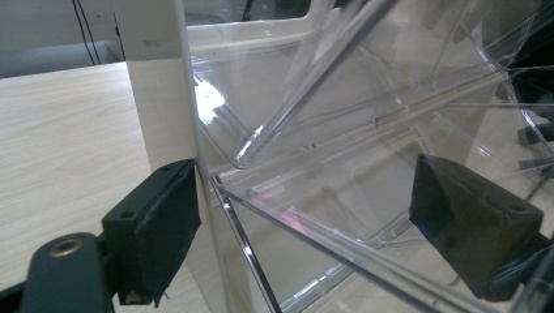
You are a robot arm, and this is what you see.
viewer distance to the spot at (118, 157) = 0.26 m.
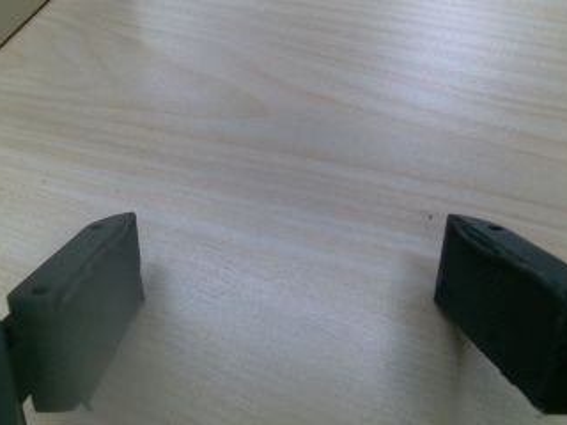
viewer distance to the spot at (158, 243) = 0.13 m.
